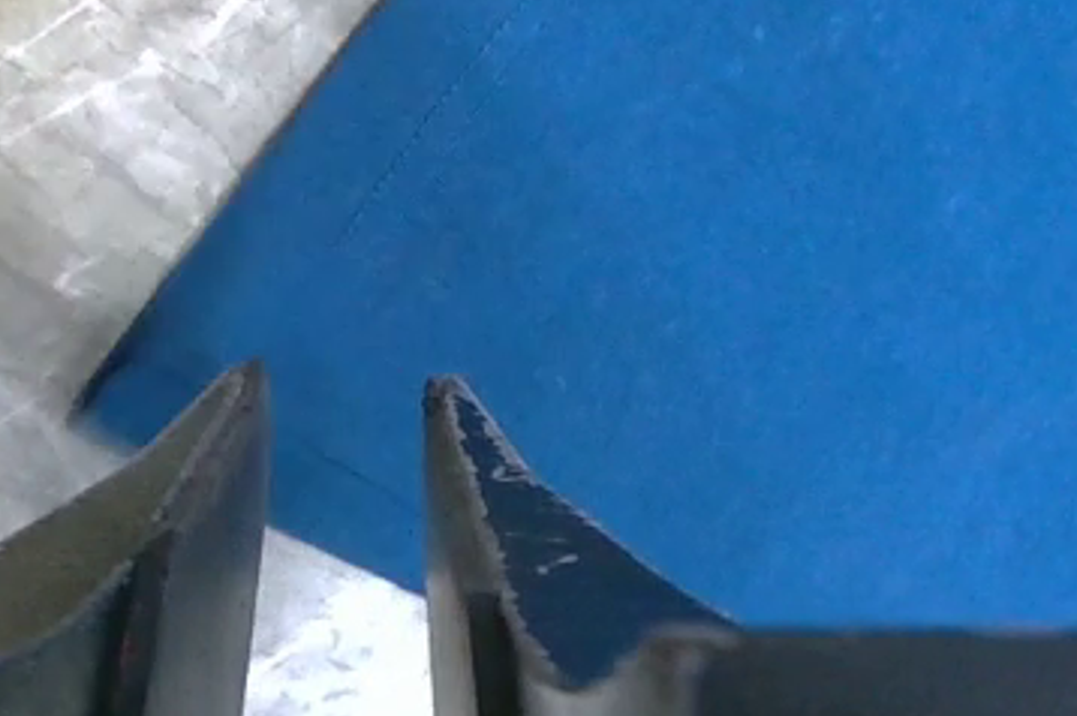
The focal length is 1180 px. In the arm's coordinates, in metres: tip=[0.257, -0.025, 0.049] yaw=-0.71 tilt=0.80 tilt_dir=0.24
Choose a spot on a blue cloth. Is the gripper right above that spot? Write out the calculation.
Blue cloth: at (849, 139)
Spot straight below the gripper: (226, 317)
Gap right in the picture ≈ 0.133 m
Gap up in the picture ≈ 0.018 m
Picture right, in the arm's axes = (cos(yaw), sin(yaw)) = (cos(-0.71), sin(-0.71)) = (0.758, -0.652)
Picture up, in the arm's axes = (-sin(yaw), cos(yaw)) = (0.652, 0.758)
Move = gap right · picture right + gap up · picture up = 0.133 · (0.758, -0.652) + 0.018 · (0.652, 0.758) = (0.113, -0.073) m
Target = tip + move = (0.257, -0.025) + (0.113, -0.073) = (0.370, -0.098) m
Distance to move = √(0.113² + (-0.073)²) = 0.135 m
Lined up (within 0.02 m)? 0.135 ≥ 0.02, so no
